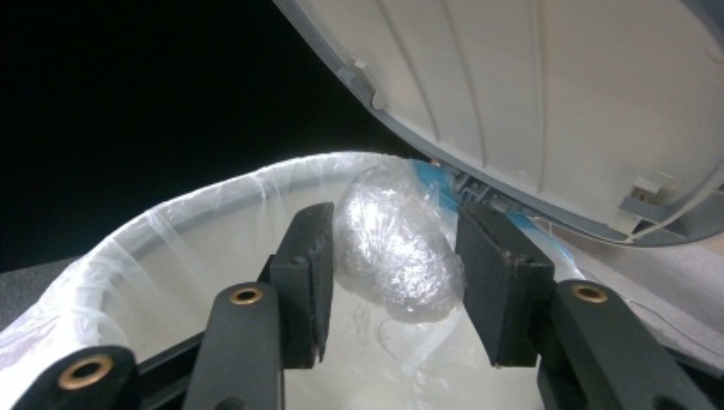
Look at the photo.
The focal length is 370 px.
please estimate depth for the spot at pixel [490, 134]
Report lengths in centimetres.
17.4 centimetres.

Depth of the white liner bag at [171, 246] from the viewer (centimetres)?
18.6 centimetres.

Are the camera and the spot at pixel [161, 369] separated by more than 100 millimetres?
No.

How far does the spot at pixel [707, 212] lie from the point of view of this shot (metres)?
0.109 metres.

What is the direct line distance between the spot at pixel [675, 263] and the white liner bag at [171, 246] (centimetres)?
199.6 centimetres.

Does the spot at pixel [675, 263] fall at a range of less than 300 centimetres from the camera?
Yes.

